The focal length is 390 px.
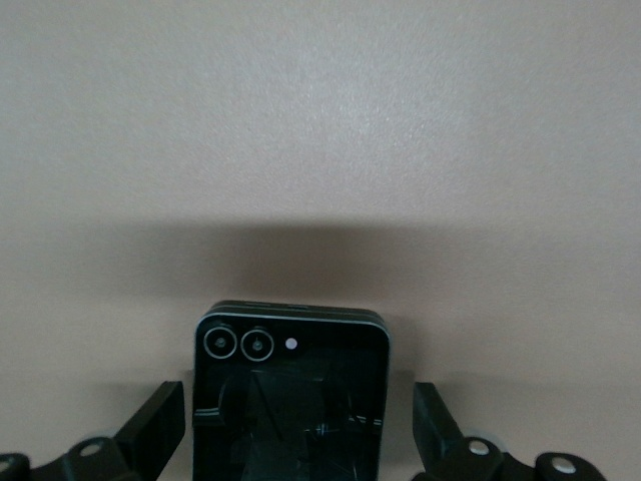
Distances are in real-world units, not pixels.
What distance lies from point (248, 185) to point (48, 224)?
3.03 inches

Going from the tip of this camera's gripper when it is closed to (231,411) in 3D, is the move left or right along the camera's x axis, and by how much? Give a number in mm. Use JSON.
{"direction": "left", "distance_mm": 21}

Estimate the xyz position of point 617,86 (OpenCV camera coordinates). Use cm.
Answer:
(10.6, -5.7, 13.9)

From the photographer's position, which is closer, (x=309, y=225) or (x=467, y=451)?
(x=467, y=451)

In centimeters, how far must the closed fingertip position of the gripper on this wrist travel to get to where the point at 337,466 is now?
3.5

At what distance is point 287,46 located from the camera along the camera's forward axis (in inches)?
5.31

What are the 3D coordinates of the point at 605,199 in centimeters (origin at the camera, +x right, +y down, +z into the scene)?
(10.6, -1.7, 14.5)

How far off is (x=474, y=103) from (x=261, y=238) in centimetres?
9.2

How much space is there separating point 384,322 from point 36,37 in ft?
0.514

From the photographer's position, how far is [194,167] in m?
0.141

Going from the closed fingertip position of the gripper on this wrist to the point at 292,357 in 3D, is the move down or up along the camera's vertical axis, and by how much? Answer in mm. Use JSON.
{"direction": "up", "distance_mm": 24}

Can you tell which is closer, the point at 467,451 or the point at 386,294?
the point at 467,451

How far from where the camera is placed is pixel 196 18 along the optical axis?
0.133 m

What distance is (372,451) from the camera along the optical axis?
136mm

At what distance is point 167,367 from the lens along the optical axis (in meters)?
0.154

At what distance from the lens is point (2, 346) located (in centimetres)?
15.1

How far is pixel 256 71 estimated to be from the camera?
0.136m

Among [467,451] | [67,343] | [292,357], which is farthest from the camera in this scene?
[67,343]

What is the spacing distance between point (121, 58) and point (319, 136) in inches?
2.93

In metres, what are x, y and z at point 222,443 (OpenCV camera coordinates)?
(-0.035, 0.070, 0.135)

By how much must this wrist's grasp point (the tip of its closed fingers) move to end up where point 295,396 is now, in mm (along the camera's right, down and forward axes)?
(1, -10, -31)

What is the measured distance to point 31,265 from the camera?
0.480ft

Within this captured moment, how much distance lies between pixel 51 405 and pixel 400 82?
18.5 centimetres

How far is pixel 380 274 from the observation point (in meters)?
0.149

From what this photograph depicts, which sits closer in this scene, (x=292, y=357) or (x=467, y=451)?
(x=467, y=451)

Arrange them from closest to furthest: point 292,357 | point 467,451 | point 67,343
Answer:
point 467,451 < point 292,357 < point 67,343

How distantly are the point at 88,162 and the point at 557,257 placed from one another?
17.9 cm
